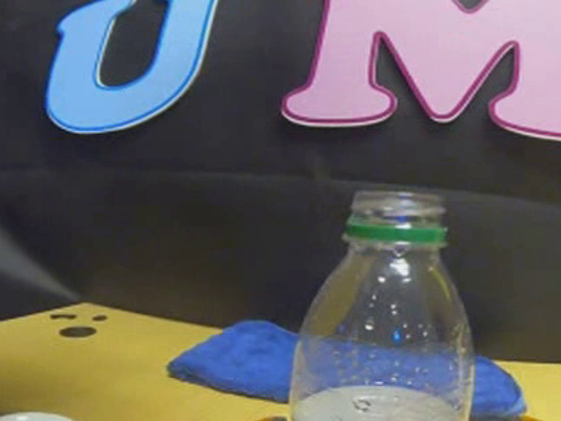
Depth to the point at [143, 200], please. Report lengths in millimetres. 662
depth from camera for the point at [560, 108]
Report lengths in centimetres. 46.3
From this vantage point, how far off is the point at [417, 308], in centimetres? 15.2
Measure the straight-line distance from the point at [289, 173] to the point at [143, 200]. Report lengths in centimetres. 23.6
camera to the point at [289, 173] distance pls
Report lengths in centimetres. 58.6
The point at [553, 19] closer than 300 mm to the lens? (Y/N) N
